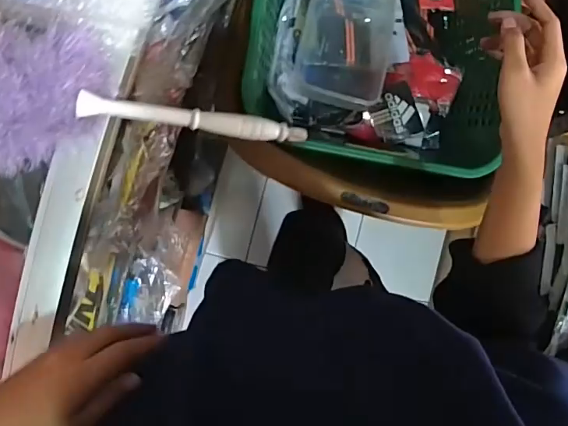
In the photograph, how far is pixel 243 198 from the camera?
1408 millimetres

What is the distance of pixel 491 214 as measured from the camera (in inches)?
15.66

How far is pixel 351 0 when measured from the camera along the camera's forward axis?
0.84 meters

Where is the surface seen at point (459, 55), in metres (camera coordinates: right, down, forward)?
(0.354, -0.298, 0.870)

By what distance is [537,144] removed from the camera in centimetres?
35.4

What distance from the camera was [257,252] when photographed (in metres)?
1.38

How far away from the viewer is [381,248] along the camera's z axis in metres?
1.38

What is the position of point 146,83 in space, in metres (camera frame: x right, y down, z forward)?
(-0.159, -0.148, 0.523)

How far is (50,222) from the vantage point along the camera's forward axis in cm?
37.7

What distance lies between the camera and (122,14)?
353 millimetres

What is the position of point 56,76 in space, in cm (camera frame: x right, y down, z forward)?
(-17.6, -10.3, 33.1)

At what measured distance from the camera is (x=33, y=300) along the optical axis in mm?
374
